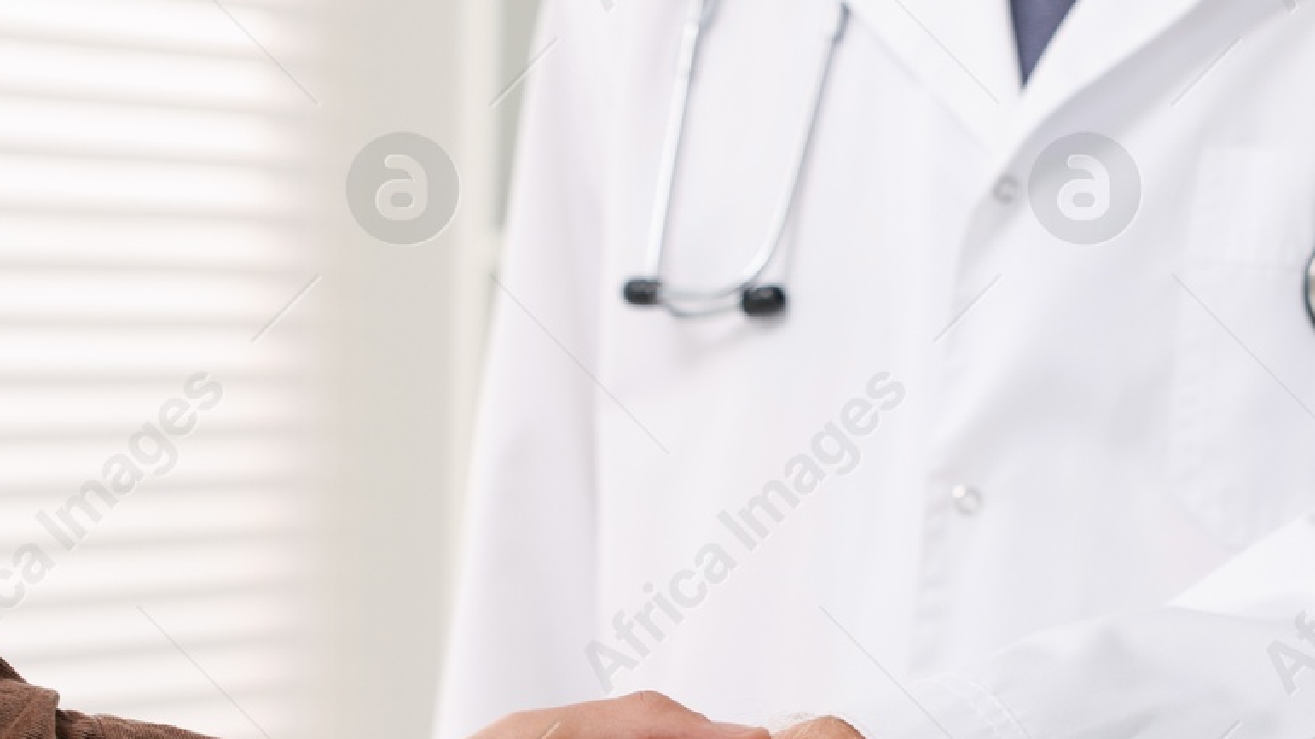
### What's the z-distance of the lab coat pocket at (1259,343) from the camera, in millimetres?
1233 millimetres

